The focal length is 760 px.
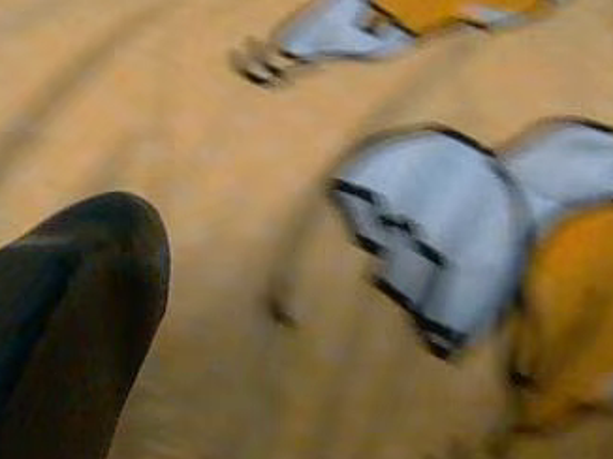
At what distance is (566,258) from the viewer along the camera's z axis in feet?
1.208

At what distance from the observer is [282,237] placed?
1.160 ft

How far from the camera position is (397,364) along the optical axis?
367 millimetres

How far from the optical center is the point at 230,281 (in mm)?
353

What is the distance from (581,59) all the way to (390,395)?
0.764ft

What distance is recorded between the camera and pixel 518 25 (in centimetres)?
46.6

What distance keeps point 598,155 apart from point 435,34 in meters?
0.126

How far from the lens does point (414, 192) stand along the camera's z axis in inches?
14.66

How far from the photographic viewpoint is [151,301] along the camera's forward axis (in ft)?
0.336

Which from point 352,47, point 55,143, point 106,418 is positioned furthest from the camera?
point 352,47

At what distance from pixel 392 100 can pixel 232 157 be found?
3.86 inches

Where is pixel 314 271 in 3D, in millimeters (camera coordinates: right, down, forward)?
(4, 19, 355)

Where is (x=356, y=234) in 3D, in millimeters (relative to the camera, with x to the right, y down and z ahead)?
(24, 2, 359)

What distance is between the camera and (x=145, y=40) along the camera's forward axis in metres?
0.418

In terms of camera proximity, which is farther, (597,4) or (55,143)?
(597,4)

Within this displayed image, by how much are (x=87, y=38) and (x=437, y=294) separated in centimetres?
23.1

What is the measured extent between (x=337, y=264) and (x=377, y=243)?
0.022m

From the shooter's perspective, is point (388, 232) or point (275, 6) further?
point (275, 6)

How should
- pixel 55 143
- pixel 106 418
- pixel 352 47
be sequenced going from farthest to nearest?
pixel 352 47 > pixel 55 143 > pixel 106 418

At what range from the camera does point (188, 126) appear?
36.1cm

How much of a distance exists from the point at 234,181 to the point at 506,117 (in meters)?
0.153

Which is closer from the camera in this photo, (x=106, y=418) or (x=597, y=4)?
(x=106, y=418)

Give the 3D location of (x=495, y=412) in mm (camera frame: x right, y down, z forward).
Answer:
(94, 91, 379)
